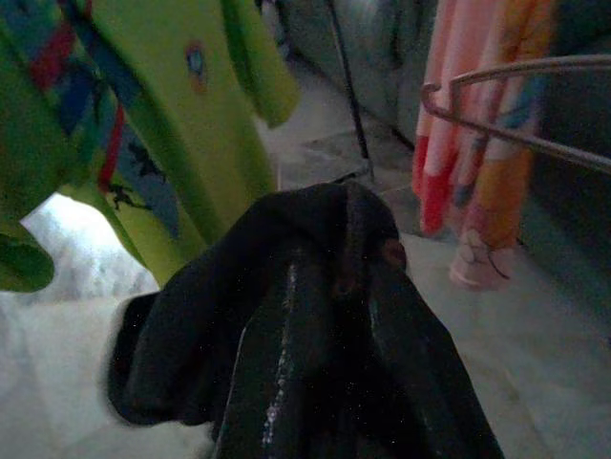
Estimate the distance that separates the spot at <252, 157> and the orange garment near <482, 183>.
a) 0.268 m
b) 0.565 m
a
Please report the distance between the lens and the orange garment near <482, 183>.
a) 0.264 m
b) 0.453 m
b
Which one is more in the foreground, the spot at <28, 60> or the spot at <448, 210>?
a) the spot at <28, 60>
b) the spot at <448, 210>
a
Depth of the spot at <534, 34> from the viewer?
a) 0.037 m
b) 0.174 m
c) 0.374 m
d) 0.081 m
c
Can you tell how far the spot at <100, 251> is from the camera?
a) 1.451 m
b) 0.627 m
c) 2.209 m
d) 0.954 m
d
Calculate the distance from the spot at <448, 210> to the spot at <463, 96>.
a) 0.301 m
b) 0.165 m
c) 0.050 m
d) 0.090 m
b
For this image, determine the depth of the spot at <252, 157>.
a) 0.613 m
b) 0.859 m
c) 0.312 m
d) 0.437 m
d
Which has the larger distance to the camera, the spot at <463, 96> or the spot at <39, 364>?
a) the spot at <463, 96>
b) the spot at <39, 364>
b
